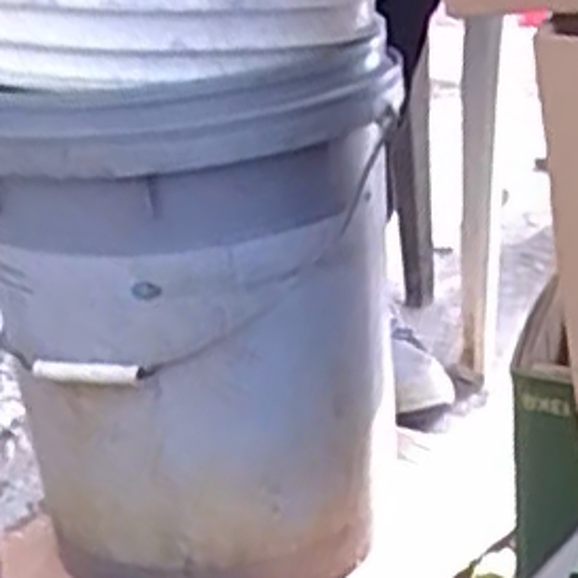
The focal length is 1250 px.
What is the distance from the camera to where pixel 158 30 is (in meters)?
0.75

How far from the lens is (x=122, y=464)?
85.1cm

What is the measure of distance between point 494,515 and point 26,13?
0.65 meters

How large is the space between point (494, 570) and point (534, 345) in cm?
25.5

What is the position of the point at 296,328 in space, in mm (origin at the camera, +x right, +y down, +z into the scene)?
(5, 27, 846)

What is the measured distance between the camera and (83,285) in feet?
2.63

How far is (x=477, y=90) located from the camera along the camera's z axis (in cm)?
115.2

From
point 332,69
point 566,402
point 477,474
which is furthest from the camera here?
point 477,474

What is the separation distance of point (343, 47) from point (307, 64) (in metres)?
0.03

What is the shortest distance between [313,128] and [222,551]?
300 millimetres

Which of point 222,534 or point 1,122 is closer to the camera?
point 1,122

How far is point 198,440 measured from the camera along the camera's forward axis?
837 mm

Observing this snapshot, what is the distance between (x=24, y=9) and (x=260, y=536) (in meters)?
0.39

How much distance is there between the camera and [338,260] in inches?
33.19

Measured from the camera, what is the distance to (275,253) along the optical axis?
31.68 inches

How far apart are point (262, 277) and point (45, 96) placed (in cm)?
17.8

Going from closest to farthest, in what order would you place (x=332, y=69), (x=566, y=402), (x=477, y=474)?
(x=566, y=402)
(x=332, y=69)
(x=477, y=474)

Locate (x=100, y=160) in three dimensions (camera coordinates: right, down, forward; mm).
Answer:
(-114, -77, 758)

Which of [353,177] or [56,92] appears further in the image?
[353,177]

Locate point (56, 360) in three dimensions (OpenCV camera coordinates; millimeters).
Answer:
(-154, 47, 823)

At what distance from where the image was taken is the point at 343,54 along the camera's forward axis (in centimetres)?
79.8

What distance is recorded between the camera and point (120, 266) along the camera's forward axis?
2.585 ft

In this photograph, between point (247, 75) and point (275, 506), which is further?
point (275, 506)
